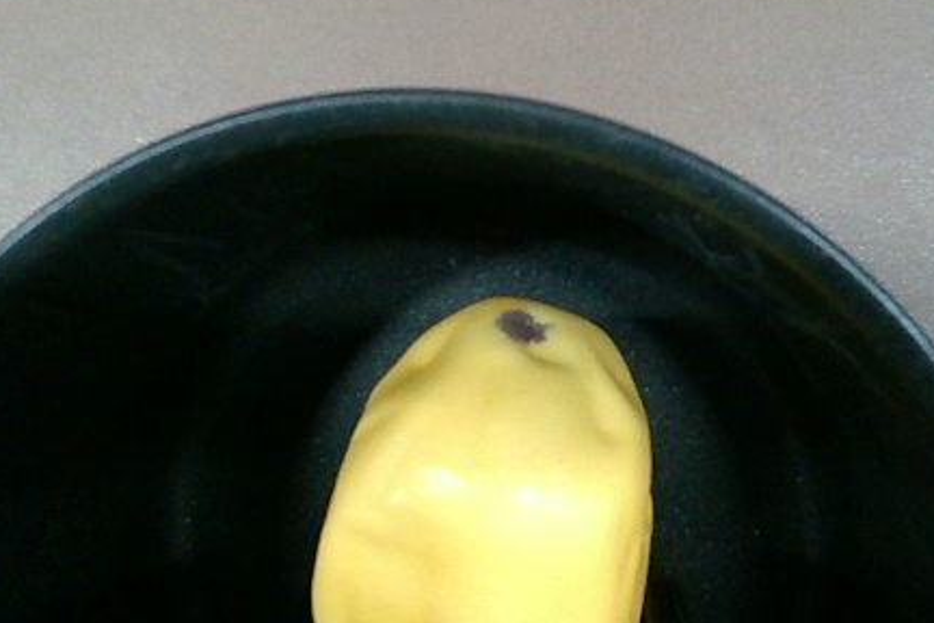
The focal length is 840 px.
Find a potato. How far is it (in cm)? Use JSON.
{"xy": [487, 552], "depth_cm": 11.8}
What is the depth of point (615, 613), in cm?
12.5
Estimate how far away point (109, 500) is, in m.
0.172
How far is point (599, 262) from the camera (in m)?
0.184
